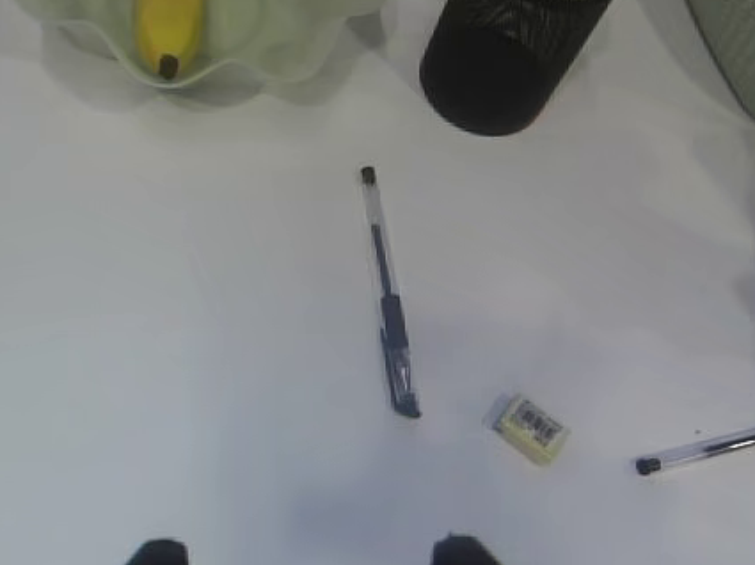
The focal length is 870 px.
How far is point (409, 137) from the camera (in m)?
0.510
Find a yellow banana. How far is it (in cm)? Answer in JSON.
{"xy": [158, 13], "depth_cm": 44.6}
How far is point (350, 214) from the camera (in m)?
0.482
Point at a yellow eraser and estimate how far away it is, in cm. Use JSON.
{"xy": [526, 425], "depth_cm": 43.7}
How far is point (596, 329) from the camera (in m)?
0.481
